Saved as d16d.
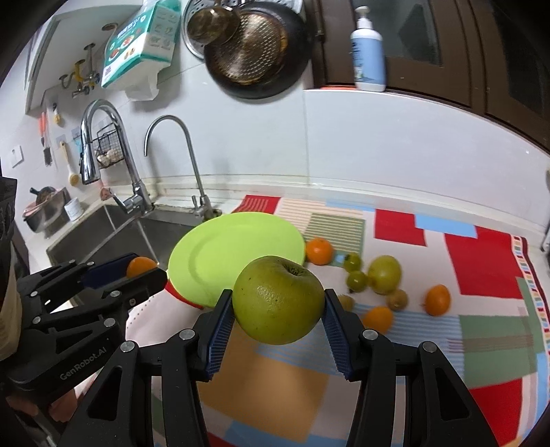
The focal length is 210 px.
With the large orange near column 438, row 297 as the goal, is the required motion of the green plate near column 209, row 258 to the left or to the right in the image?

right

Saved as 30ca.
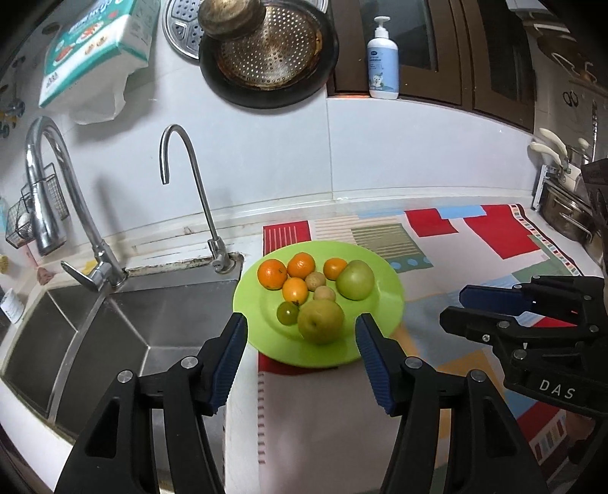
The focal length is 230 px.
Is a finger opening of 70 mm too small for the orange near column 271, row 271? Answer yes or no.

no

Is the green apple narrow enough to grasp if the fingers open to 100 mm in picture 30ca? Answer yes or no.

yes

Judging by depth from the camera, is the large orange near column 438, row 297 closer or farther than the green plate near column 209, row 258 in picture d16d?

closer

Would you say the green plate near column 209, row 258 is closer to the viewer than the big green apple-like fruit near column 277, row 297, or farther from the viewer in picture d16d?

farther

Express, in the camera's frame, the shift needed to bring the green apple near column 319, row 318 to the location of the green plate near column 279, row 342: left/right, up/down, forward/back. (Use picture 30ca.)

left: 41 mm, down: 32 mm, forward: 17 mm

